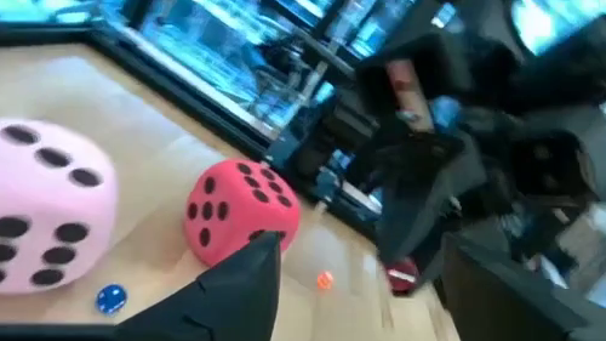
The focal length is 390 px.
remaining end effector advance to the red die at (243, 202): 0.210 m.
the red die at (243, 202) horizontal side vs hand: Left.
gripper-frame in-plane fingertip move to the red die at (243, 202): 0.077 m left, 0.074 m down.
